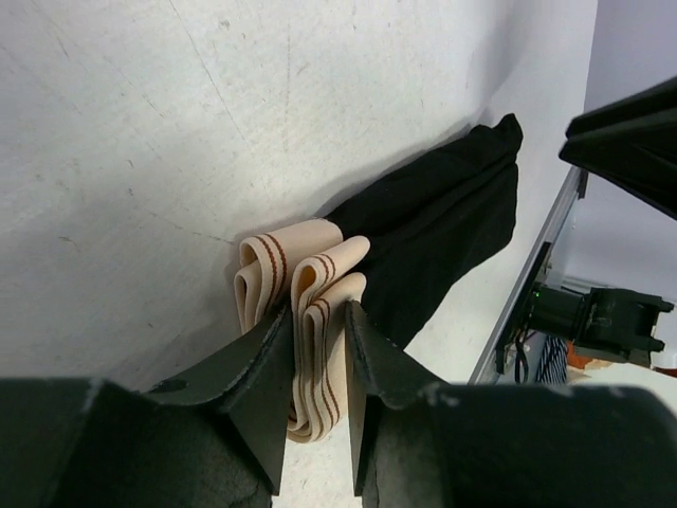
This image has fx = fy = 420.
1. what is distance of the spot at pixel (169, 338) to the camera
I need it in m.
About 0.123 metres
2. How far back from the lens is the spot at pixel (254, 67)? I need it in m.
About 0.125 metres
3. Roughly how much farther back than the spot at pixel (26, 270) is the spot at pixel (481, 197)? I need it in m.
About 0.170 metres
4. depth from camera for the spot at pixel (366, 205)
I need it in m.
About 0.178 metres
5. what depth is the spot at pixel (489, 336) at
I need it in m.
About 0.446 metres
6. what's the real distance the spot at pixel (481, 197) to the spot at pixel (618, 180)
I need it in m.
About 0.073 metres
